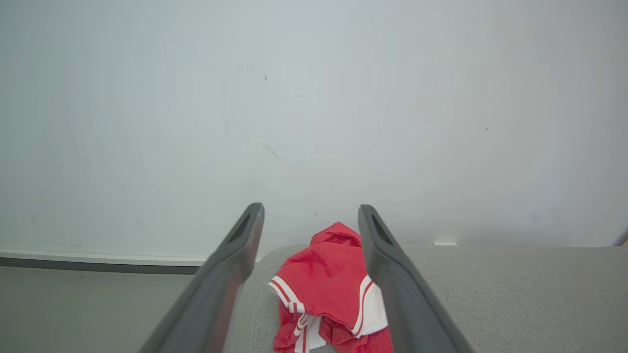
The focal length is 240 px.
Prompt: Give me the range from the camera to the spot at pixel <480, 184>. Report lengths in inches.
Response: 25.6 in

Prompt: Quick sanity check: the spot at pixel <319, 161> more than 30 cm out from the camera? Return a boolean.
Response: True

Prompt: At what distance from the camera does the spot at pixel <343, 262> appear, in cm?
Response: 29.2 cm

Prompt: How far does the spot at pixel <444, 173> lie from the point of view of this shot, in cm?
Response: 62.7 cm

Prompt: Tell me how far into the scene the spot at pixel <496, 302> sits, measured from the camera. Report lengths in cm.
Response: 34.3 cm

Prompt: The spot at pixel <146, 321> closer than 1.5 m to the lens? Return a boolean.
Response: True

